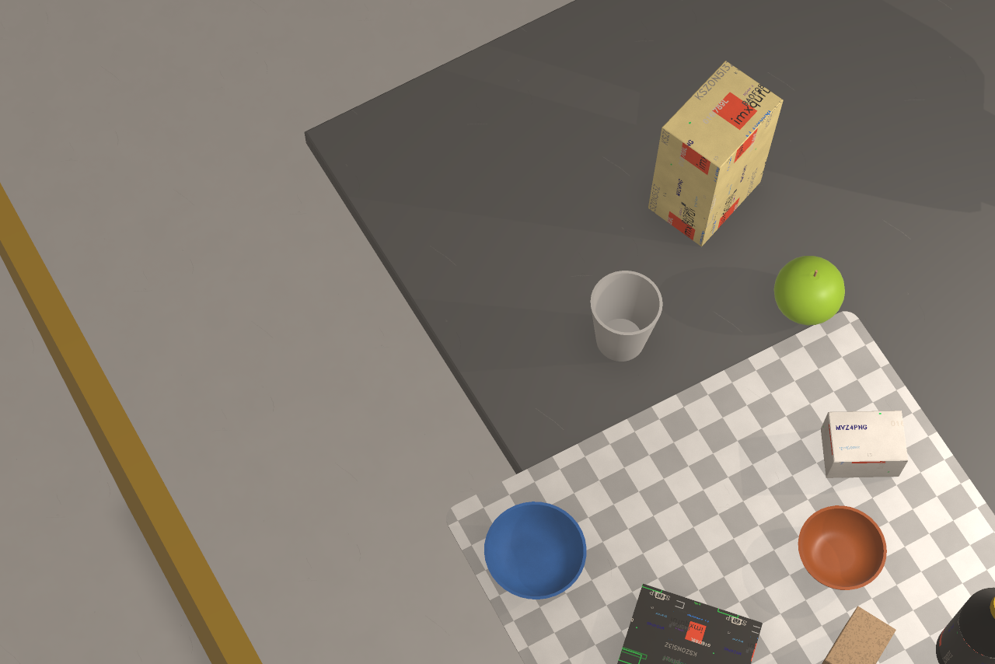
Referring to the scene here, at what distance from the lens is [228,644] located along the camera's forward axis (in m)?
1.206

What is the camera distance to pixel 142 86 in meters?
2.849

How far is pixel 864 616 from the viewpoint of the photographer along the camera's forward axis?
1669 millimetres

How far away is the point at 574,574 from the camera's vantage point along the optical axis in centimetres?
173.0

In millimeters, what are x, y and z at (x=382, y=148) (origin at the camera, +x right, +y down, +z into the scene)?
(-125, -199, 1964)

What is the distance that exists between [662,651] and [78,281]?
131.9cm

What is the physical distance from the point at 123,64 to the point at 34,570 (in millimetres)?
839

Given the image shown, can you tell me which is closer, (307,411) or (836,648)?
(836,648)

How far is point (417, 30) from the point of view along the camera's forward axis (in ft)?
9.514

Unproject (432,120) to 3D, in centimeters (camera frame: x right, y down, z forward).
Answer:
(-7.1, -23.2, 198.1)

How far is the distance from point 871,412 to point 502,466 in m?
0.881

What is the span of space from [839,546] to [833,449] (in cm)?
9.4

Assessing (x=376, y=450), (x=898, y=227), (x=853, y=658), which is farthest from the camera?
(x=376, y=450)

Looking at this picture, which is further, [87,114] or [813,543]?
[87,114]

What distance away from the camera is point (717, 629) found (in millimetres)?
1716

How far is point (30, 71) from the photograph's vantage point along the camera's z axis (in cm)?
285.9

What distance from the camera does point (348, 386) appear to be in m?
2.630

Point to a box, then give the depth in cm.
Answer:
(713,152), 177.6 cm
